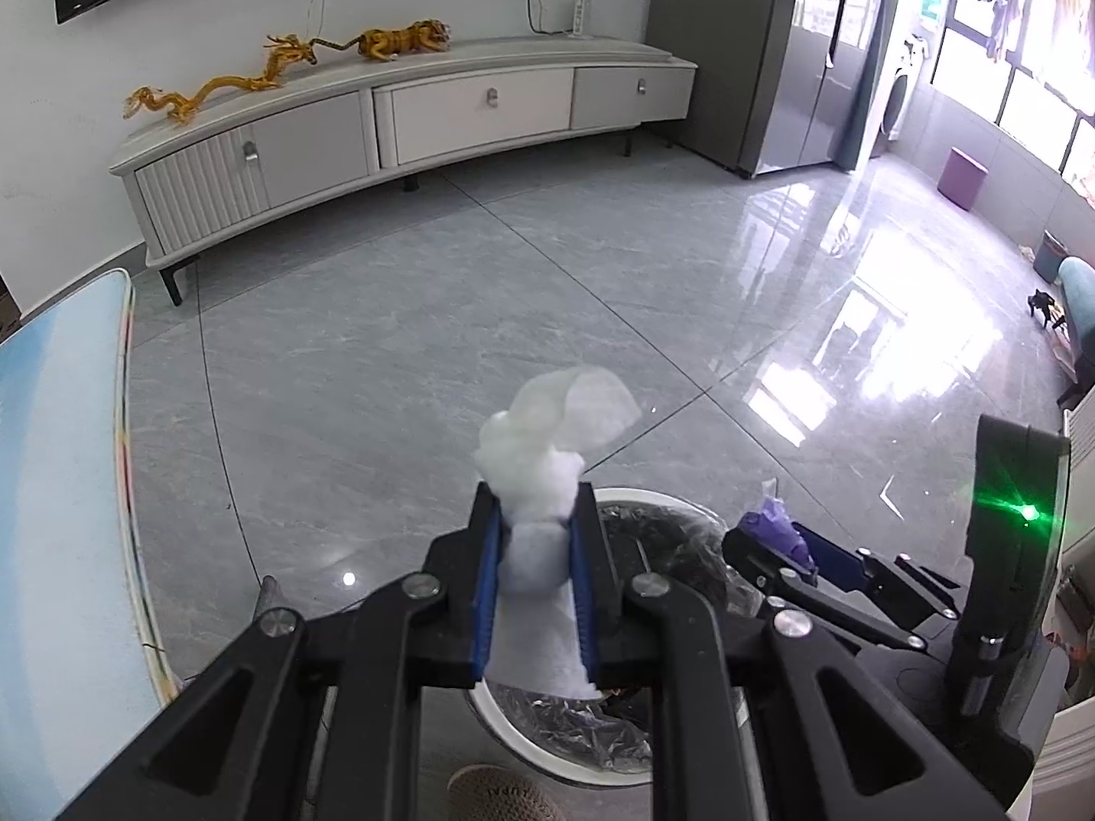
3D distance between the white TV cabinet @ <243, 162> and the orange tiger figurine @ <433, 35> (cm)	60.9
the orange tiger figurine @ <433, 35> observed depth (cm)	101.0
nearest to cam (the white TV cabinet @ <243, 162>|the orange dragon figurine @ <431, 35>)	white TV cabinet
